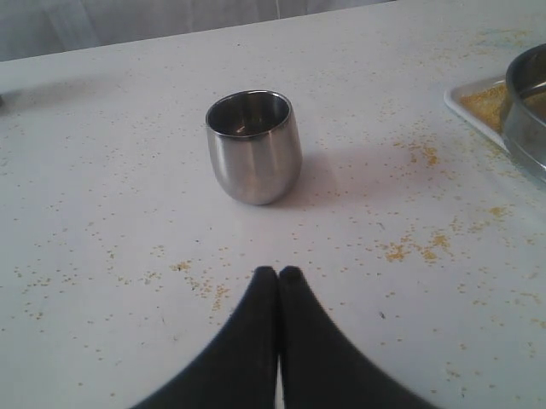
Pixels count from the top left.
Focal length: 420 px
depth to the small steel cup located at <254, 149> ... 30.7 centimetres
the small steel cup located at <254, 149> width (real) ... 7.2 centimetres
